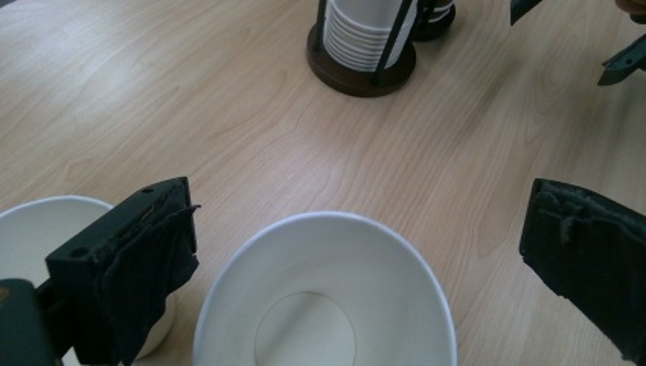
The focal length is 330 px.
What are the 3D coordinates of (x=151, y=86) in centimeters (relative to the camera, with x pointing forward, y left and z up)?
(28.2, 14.7, 8.3)

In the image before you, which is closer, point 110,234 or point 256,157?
point 110,234

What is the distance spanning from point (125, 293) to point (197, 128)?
223mm

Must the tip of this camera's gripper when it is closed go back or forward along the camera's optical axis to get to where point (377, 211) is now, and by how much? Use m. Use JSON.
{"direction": "forward", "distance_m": 0.139}

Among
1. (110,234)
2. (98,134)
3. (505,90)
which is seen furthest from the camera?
(505,90)

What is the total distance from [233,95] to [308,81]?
69mm

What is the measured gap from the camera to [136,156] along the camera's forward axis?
0.250 meters

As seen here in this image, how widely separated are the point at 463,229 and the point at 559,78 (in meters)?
0.227

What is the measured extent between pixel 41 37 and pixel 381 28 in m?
0.299

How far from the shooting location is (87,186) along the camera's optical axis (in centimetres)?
23.4

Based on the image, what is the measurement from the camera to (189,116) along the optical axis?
27.2 cm

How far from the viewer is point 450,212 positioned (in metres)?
0.260

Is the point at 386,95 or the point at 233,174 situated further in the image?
the point at 386,95

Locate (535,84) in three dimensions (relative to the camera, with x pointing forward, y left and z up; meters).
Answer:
(0.341, -0.221, 0.102)

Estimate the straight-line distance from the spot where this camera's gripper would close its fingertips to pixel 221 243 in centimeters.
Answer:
14.3

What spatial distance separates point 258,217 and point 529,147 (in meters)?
0.251

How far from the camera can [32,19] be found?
0.301m

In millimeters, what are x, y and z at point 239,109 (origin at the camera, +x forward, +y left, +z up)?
(281, 71, 63)

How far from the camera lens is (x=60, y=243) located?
14.2 centimetres

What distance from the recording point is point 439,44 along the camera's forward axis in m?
0.352

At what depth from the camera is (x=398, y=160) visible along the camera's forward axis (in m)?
0.277

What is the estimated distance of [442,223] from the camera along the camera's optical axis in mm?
255

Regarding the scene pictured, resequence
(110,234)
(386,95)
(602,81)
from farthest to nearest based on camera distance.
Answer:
(386,95) → (602,81) → (110,234)

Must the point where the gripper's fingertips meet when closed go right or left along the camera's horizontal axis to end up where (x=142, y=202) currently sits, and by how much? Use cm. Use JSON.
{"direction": "left", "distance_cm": 5.0}

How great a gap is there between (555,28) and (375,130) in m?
0.289

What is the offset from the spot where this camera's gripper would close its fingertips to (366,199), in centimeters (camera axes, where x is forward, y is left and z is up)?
(14.3, -2.4, -0.5)

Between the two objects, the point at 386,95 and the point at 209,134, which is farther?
the point at 386,95
